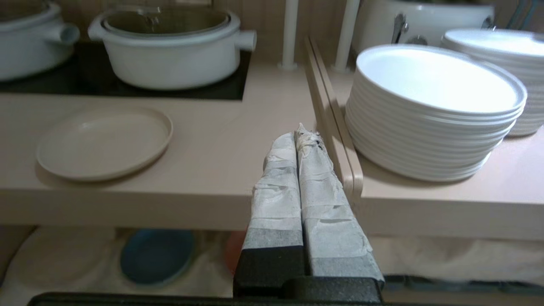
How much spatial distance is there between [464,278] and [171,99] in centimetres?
90.0

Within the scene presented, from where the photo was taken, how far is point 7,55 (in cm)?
59.0

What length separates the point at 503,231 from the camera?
42.7 centimetres

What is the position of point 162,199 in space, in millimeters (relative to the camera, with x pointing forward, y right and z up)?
(384, -157, -65)

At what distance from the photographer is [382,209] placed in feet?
1.309

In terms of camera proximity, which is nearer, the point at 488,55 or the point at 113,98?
the point at 488,55

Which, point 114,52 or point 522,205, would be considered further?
point 114,52

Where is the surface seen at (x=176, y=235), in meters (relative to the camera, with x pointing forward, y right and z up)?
(0.793, -0.285, -0.237)

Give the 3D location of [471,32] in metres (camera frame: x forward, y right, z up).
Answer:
(0.575, 0.418, 0.258)

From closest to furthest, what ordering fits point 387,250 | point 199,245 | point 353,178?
point 353,178 → point 387,250 → point 199,245

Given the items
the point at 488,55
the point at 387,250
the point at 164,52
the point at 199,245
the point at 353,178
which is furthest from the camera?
the point at 199,245

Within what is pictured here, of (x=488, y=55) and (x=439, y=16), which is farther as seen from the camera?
(x=439, y=16)

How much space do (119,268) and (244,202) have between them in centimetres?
54.7

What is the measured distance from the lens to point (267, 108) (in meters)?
0.565

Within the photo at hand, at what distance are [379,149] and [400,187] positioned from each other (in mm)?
63

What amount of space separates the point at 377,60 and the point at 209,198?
356 millimetres

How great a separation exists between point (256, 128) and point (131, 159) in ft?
0.702

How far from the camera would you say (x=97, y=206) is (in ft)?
1.295

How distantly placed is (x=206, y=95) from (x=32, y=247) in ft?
2.207

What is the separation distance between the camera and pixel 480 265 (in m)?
0.717

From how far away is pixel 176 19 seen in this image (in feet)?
2.434

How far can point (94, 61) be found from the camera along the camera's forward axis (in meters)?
0.696

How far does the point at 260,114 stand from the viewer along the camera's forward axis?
1.783 feet
